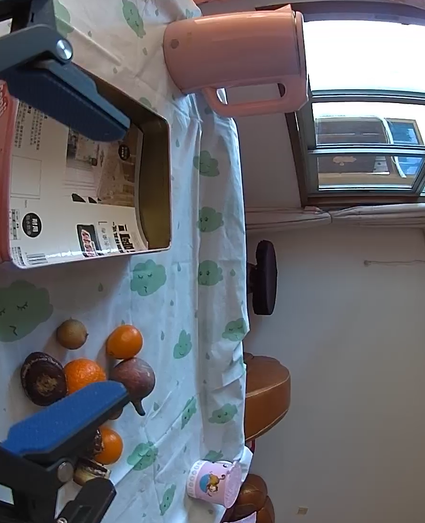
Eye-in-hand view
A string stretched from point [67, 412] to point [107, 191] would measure 237mm.
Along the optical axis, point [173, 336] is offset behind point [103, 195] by 140mm.
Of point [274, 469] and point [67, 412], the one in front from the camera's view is point [67, 412].
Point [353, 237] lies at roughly 2485mm from the camera.
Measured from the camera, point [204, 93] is 426mm away.
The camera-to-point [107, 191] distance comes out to 274mm.
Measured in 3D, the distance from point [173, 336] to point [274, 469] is 2658mm.
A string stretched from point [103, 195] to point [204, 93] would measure 279mm.
